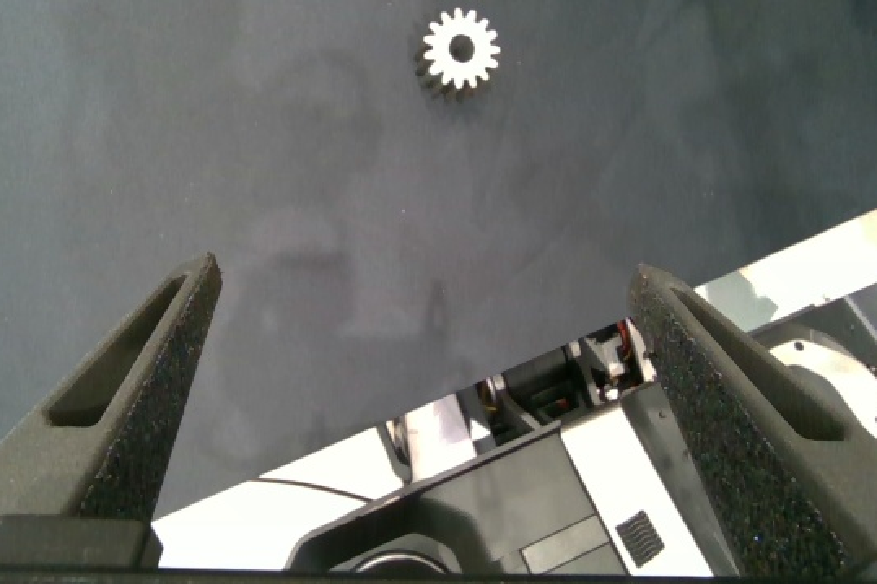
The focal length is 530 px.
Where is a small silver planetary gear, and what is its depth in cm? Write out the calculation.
Position in the image: (454, 57)
Edge pixels: (426, 37), (494, 67)
Apparent span = √((494 − 426)² + (67 − 37)²) = 74 px
Physical span ≈ 4.1 cm
Distance = focal length × physical span ÷ apparent span = 530 × 4.1 ÷ 74 = 29.4 cm
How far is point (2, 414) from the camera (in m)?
0.29
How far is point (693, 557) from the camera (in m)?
0.36
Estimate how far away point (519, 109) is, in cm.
32.0
